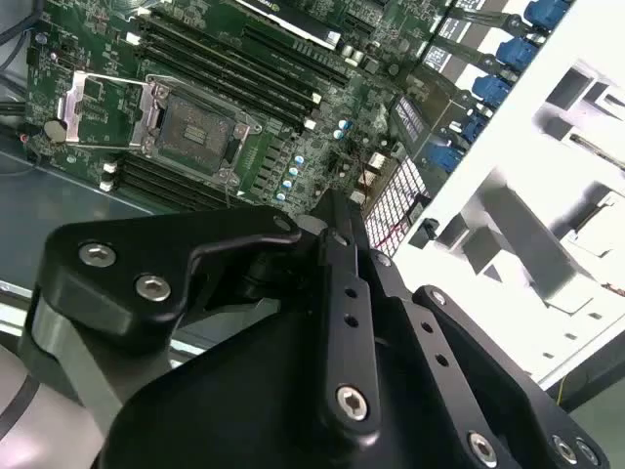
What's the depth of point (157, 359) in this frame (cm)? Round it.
Depth: 7 cm.
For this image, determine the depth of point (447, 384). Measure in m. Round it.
Maybe 0.08 m.
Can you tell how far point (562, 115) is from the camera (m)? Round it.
Depth: 0.34 m.
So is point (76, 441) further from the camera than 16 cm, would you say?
Yes
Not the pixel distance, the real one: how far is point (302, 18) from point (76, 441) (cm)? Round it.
45 cm or so.
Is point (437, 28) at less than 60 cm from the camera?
Yes
